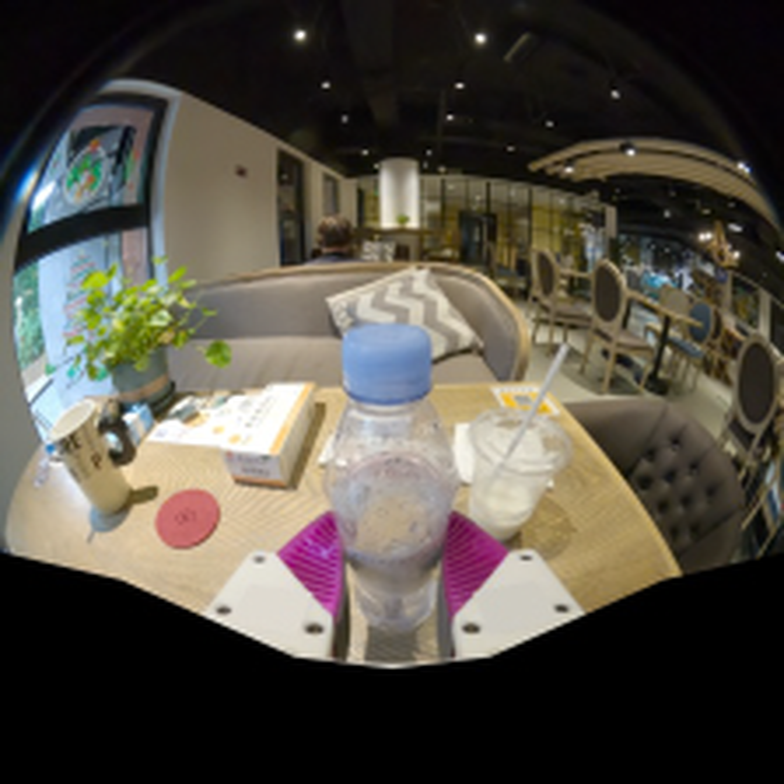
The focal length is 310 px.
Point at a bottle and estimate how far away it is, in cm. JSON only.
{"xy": [390, 484], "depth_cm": 8.7}
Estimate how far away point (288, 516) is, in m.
0.28
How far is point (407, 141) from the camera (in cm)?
378.9
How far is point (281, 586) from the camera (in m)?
0.07
